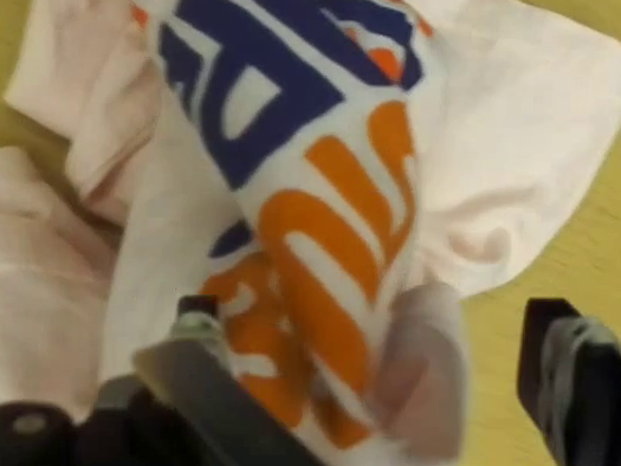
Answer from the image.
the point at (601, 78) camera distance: 32 cm
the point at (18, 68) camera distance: 26 cm
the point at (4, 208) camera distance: 26 cm
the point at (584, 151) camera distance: 32 cm
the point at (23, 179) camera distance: 26 cm
